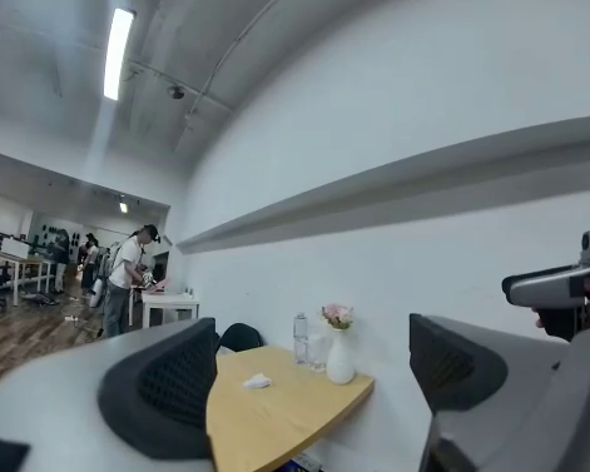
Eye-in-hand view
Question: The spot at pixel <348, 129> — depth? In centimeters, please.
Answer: It's 67.7 cm away.

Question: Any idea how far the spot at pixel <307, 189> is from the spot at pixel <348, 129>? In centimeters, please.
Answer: Around 30.3 cm, point to point.

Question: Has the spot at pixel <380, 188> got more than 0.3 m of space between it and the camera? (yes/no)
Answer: Yes.

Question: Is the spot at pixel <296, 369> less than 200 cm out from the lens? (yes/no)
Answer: Yes.

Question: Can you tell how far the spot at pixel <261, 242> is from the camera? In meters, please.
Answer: The depth is 1.269 m.

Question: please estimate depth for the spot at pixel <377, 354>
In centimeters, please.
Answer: It's 59.2 cm away.

